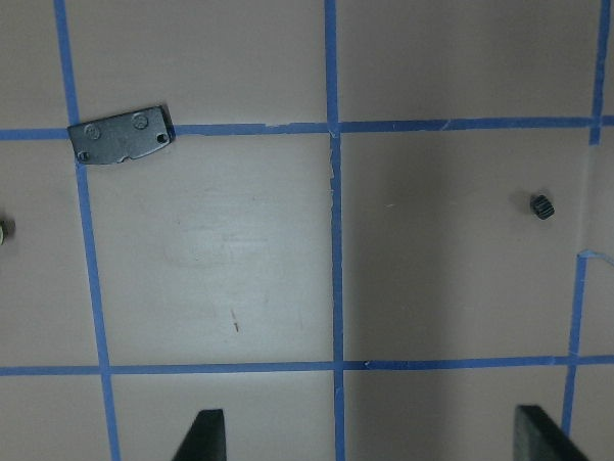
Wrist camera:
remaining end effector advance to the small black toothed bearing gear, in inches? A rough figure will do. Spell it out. twelve inches
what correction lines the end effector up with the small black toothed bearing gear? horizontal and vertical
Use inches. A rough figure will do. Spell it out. right: seven inches and up: two inches
